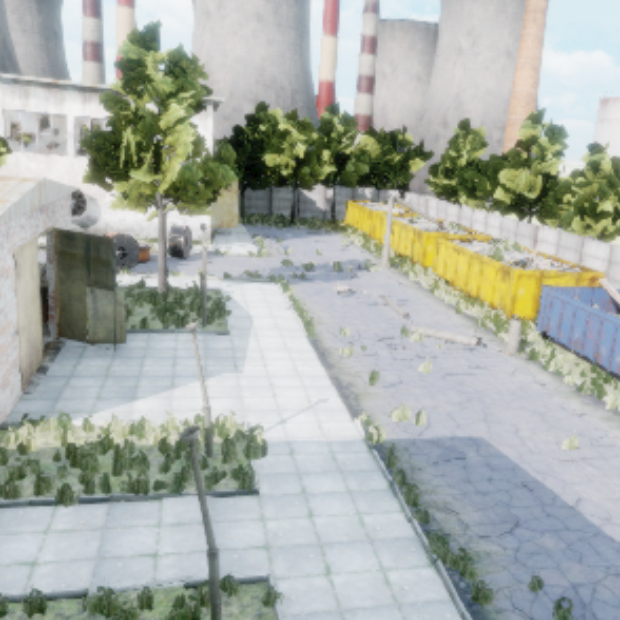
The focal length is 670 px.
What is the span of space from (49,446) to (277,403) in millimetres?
6228

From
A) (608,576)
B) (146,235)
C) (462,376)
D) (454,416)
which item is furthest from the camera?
(146,235)

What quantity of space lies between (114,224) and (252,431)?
115 ft

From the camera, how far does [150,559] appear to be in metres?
12.3

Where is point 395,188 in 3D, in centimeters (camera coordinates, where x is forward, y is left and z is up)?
(7466, -980, 1323)

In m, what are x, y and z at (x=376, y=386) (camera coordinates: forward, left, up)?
(21.91, -2.27, -2.57)

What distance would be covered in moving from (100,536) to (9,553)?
1.49 m

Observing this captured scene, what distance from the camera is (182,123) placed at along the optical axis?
93.0ft

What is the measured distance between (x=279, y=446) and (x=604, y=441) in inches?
363

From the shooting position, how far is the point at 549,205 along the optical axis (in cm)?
4995

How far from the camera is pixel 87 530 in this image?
520 inches

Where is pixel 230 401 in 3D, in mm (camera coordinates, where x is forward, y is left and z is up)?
(20099, 2210, -2743)

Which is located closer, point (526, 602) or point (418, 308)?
point (526, 602)

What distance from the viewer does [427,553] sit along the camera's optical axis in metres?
12.7

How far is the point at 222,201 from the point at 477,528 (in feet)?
151

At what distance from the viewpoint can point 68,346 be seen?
2445 cm

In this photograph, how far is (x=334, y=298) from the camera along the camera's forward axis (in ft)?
115

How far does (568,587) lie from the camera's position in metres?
11.7

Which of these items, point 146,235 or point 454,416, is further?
point 146,235

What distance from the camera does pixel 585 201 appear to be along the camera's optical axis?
41244 millimetres

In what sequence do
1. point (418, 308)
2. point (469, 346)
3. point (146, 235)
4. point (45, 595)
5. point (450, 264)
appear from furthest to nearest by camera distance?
1. point (146, 235)
2. point (450, 264)
3. point (418, 308)
4. point (469, 346)
5. point (45, 595)

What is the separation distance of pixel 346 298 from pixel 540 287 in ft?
32.3
